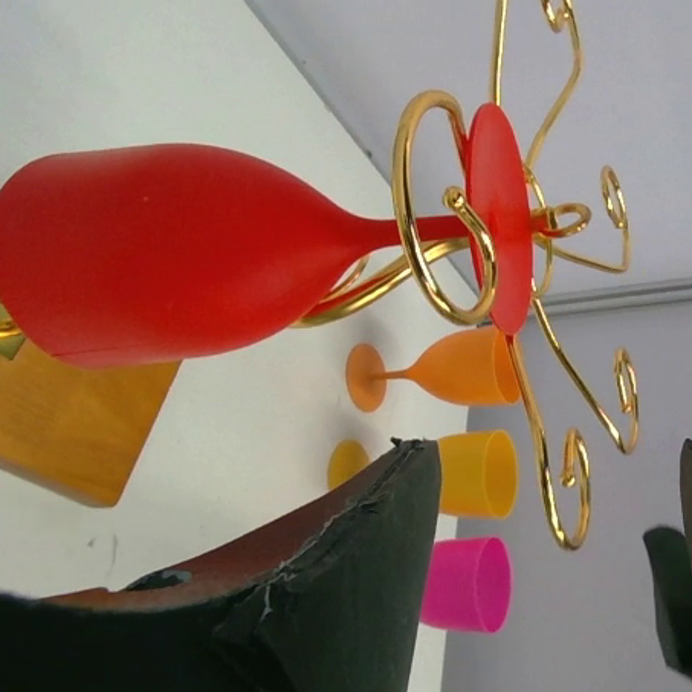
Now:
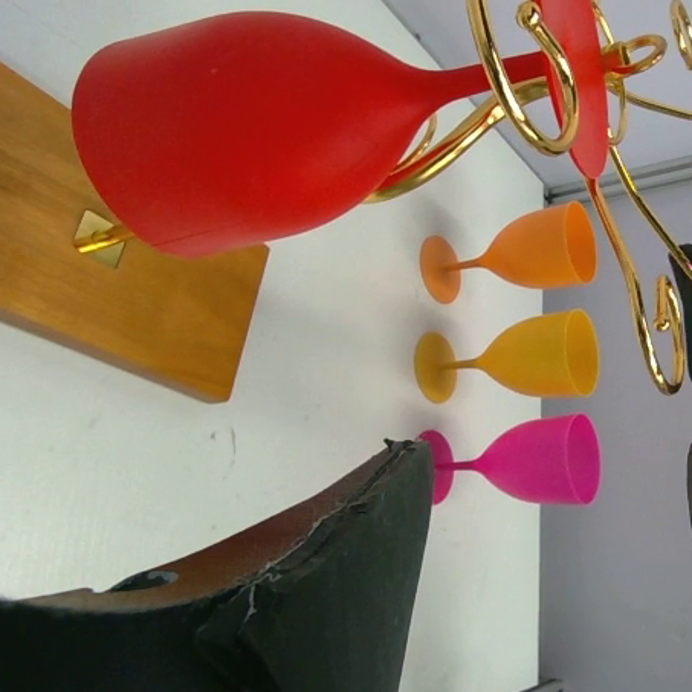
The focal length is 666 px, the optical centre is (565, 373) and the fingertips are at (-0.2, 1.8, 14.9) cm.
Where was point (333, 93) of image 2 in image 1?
[266, 231]
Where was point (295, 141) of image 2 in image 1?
[220, 273]
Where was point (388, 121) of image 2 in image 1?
[319, 260]
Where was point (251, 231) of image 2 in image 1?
[165, 350]
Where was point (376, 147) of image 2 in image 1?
[304, 282]
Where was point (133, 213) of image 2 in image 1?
[40, 323]
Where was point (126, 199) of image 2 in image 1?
[33, 310]
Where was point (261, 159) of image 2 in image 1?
[183, 287]
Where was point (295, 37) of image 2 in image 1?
[233, 175]
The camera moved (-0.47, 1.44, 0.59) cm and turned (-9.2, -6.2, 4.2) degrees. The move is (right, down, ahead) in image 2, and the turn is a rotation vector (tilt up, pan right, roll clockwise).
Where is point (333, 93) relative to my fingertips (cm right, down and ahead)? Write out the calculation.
Same point in image 1: (266, 231)
Lens distortion: small
Without the rotation = (266, 231) rotated by (9.2, 6.2, -4.2) degrees = (324, 143)
Shift in y = 143 - 93 = 50 px
Pixels from centre = 143 - 373 = -230 px
Depth = (focal length * move down - pixels from centre * move ahead) / shift = (666 * 1.44 - (-230) * 0.59) / 50 = (959.04 - (-135.7)) / 50 = 1094.74 / 50 = 21.9 cm
Right of the camera = (x - centre x) * depth / focal length = (333 - 565) * 21.9 / 666 = -7.6 cm
Down from the camera = (y - centre y) * depth / focal length = (93 - 373) * 21.9 / 666 = -9.2 cm
From the fingertips = (right, down, depth) - fingertips = (-7.6, -9.2, 21.9) - (-0.2, 1.8, 14.9) = (-7.4, -11.0, 7.0) cm
Between the fingers? no
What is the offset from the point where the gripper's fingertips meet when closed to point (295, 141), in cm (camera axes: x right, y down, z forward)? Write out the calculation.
Same point in image 1: (220, 273)
Lens distortion: small
Without the rotation = (220, 273) rotated by (9.2, 6.2, -4.2) degrees = (287, 191)
Shift in y = 191 - 141 = 50 px
Pixels from centre = 191 - 373 = -182 px
Depth = (focal length * move down - pixels from centre * move ahead) / shift = (666 * 1.44 - (-182) * 0.59) / 50 = (959.04 - (-107.38)) / 50 = 1066.42 / 50 = 21.3 cm
Right of the camera = (x - centre x) * depth / focal length = (295 - 565) * 21.3 / 666 = -8.6 cm
Down from the camera = (y - centre y) * depth / focal length = (141 - 373) * 21.3 / 666 = -7.4 cm
From the fingertips = (right, down, depth) - fingertips = (-8.6, -7.4, 21.3) - (-0.2, 1.8, 14.9) = (-8.4, -9.2, 6.4) cm
Between the fingers? no
